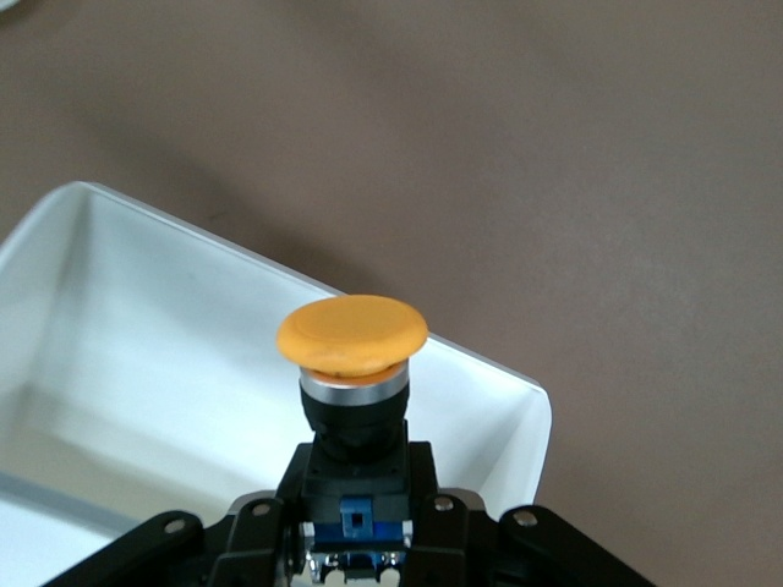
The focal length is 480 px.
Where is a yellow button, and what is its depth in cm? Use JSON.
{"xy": [346, 335], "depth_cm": 12.0}
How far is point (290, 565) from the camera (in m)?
0.120
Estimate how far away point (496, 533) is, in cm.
11.1
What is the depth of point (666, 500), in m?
0.509
